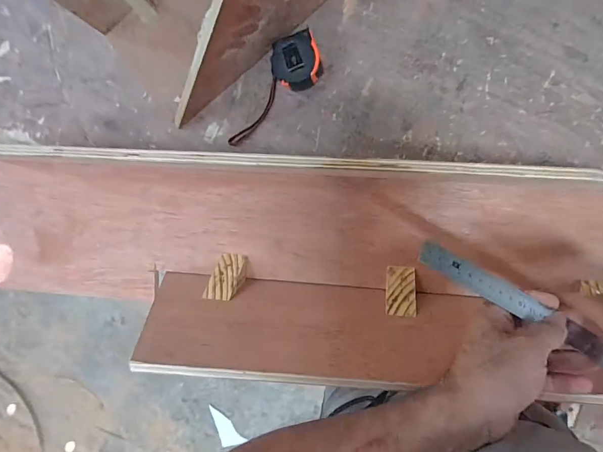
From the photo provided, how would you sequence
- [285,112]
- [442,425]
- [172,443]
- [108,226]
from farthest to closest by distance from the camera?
[172,443], [108,226], [285,112], [442,425]

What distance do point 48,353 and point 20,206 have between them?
1.190 meters

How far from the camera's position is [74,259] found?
604mm

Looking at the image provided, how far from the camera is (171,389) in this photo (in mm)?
1445

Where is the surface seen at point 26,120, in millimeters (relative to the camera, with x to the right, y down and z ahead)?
(-415, -162, 601)

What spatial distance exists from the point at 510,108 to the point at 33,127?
2.299 feet

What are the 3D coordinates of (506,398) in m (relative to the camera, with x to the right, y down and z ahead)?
(0.147, 0.123, 0.245)

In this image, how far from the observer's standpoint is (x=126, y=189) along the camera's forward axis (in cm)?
56.0

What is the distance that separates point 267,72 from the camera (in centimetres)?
52.1

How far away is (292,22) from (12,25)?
42.9 centimetres

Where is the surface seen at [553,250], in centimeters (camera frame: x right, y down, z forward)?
(32.8, 3.2, 43.8)

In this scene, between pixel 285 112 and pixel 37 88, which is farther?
pixel 37 88

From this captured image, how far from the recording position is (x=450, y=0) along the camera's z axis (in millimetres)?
458

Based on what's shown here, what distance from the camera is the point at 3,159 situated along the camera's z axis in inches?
22.34

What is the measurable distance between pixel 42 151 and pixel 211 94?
0.211m

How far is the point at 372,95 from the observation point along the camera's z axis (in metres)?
0.496

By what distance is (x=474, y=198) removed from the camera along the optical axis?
1.515 feet

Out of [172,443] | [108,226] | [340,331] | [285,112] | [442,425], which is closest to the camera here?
[442,425]

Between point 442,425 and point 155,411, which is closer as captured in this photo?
point 442,425

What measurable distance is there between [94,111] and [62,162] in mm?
88

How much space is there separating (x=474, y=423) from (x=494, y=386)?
0.030m

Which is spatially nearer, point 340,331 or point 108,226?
point 340,331

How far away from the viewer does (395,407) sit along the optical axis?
0.869 ft
